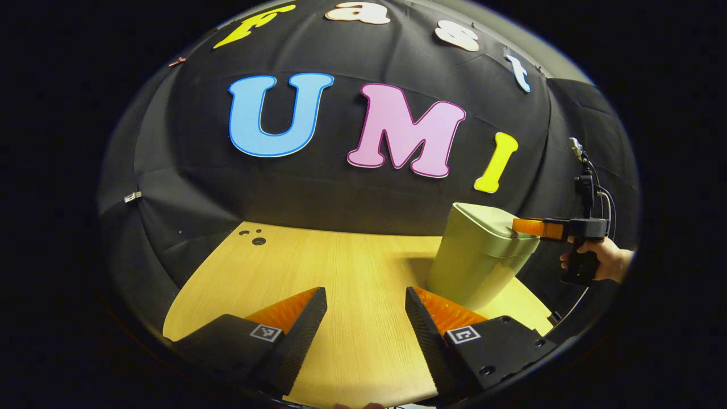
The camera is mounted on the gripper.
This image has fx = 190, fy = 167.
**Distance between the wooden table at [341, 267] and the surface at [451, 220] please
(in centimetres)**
34.5cm

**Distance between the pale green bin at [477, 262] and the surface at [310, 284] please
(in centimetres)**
40.4cm

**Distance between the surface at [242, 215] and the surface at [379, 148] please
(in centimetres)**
57.5cm

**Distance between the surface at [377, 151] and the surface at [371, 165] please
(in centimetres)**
4.9cm

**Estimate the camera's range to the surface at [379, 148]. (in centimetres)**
50.5cm

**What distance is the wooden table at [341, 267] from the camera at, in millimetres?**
517mm

